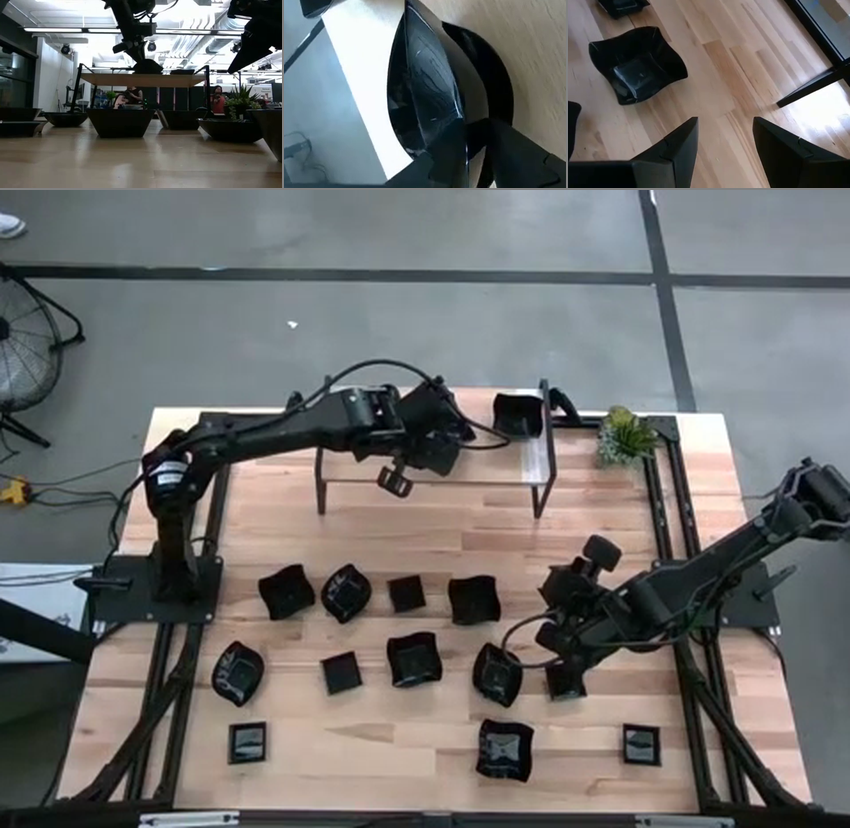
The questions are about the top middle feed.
the glossy black plate located at (428, 89) left-right offset from the jaws (m; use signs: + is right):
-0.02
jaw tips to the glossy black plate located at (428, 89) forward along the tool axis (m):
0.01
